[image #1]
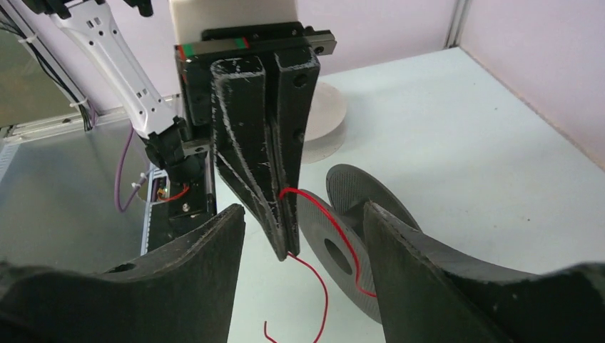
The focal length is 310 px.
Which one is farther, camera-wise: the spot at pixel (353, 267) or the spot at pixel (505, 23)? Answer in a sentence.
The spot at pixel (505, 23) is deeper.
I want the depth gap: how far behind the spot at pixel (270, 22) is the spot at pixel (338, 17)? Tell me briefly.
By about 63.6 centimetres.
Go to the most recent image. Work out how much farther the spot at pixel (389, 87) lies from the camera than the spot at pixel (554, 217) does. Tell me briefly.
26.1 centimetres.
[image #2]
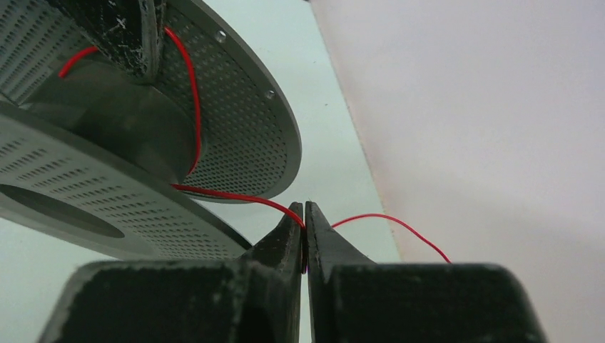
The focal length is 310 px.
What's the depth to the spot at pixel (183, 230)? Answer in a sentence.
The camera is 11.2 centimetres from the spot at pixel (183, 230).
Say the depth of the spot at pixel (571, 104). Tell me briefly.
Maybe 42.0 centimetres.
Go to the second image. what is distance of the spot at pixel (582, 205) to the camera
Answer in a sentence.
Its depth is about 42.4 centimetres.
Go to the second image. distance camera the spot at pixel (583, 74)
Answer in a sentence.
The camera is 40.9 centimetres from the spot at pixel (583, 74).
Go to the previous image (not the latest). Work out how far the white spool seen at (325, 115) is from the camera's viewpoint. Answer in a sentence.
It's roughly 62.1 centimetres from the lens.
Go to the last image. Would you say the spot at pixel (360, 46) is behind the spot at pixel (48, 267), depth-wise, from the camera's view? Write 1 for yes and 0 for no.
1
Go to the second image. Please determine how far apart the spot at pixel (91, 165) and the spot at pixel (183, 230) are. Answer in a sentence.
The distance is about 3.9 centimetres.
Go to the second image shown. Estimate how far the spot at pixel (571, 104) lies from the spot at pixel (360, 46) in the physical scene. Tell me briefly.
Around 37.7 centimetres, point to point.
